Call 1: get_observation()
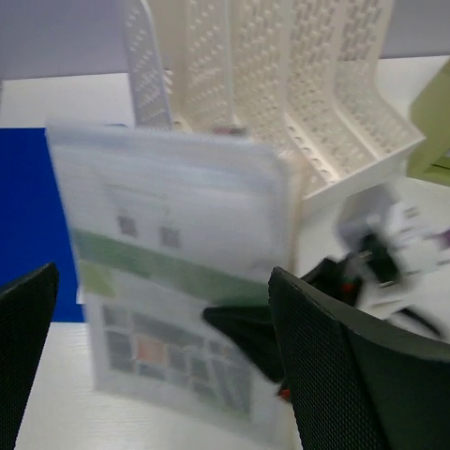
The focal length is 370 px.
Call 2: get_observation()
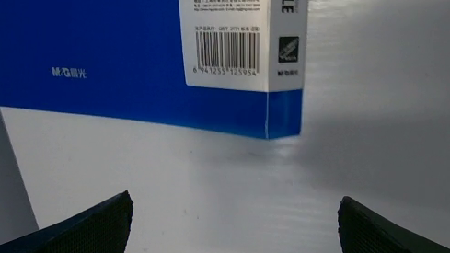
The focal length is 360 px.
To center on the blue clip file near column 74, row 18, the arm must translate left.
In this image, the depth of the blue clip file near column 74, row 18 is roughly eighteen centimetres.
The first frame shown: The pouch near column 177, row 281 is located sixteen centimetres from the end effector's fingertips.
